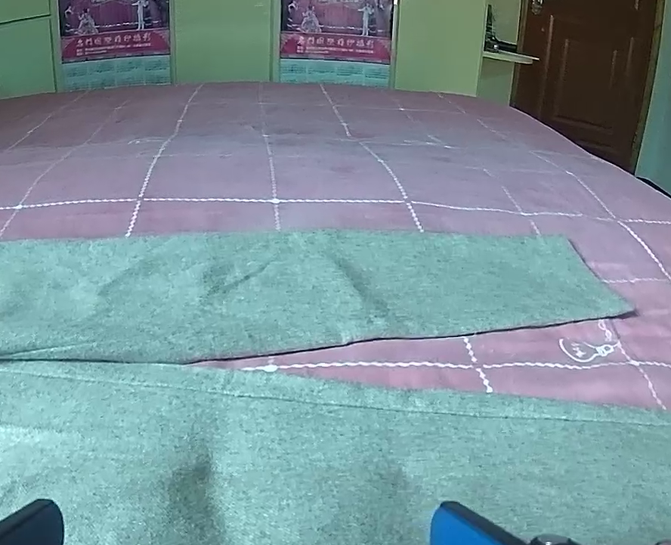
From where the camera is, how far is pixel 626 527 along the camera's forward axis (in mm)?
275

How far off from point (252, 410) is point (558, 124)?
103.70 inches

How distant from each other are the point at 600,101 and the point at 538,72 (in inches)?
14.97

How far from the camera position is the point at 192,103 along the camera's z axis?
1.176 metres

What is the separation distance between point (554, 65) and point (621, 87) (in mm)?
411

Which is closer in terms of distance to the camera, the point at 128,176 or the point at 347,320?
the point at 347,320

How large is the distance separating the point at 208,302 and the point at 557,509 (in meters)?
0.292

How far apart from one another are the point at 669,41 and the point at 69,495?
3164 millimetres

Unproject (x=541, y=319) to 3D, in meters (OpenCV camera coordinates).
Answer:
(0.183, 0.035, 0.481)

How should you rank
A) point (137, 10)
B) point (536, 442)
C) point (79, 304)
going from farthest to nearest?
1. point (137, 10)
2. point (79, 304)
3. point (536, 442)

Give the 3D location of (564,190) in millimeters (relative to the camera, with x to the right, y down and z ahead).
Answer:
(363, -140, 848)

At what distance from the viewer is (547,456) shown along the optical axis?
1.057 ft

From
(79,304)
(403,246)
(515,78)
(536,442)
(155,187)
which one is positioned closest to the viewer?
(536,442)

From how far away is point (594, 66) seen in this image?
2441 mm

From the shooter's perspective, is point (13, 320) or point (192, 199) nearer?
point (13, 320)

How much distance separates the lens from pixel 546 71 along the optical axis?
2433 millimetres

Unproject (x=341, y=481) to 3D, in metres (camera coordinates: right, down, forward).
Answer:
(0.005, 0.111, 0.289)

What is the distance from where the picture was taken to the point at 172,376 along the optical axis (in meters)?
0.352

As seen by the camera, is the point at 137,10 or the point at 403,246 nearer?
the point at 403,246

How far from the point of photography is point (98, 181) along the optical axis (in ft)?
2.339

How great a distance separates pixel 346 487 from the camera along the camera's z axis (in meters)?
0.287

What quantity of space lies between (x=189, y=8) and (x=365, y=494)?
180.7 cm

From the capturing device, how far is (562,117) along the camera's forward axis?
100.40 inches
